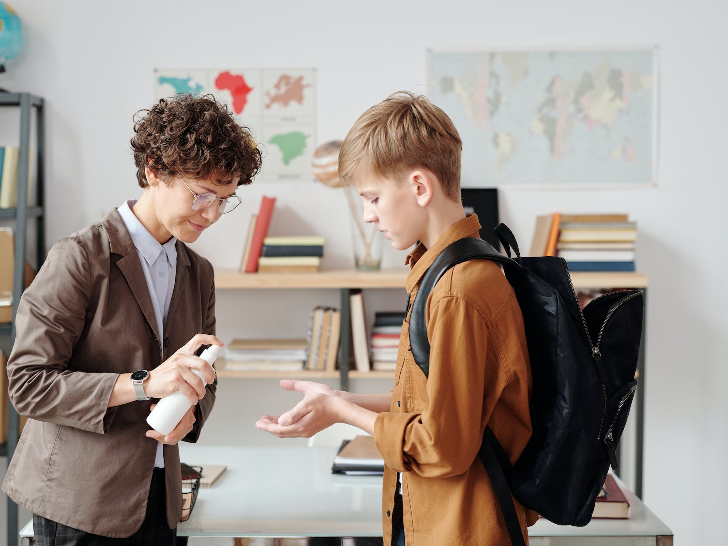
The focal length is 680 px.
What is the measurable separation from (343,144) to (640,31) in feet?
6.70

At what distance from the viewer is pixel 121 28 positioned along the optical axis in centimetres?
271

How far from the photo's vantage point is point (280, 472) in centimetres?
200

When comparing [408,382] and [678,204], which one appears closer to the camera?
[408,382]

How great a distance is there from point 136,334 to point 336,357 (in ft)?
4.54

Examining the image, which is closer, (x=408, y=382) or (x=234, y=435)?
(x=408, y=382)

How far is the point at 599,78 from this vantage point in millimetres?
2718

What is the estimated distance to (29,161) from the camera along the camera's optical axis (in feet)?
8.51

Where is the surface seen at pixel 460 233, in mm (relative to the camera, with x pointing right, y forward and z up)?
(161, 1129, 66)

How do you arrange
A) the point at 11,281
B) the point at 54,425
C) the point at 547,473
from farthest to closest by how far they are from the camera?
1. the point at 11,281
2. the point at 54,425
3. the point at 547,473

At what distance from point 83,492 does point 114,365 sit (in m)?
0.24

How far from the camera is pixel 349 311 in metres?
2.59

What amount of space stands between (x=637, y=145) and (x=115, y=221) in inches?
85.4

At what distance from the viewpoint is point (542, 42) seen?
8.94 ft

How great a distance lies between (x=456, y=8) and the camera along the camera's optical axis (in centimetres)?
271

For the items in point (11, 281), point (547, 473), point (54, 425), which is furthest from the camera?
point (11, 281)

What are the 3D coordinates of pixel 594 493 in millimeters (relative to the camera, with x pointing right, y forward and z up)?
(366, 1076, -350)

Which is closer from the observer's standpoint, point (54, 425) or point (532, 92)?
point (54, 425)

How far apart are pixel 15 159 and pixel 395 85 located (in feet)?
4.95

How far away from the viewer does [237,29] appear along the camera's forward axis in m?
2.71

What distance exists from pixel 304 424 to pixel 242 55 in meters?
1.97

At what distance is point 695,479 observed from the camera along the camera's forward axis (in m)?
2.86

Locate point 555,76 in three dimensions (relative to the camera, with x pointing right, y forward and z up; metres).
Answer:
(0.77, 2.72, 0.79)
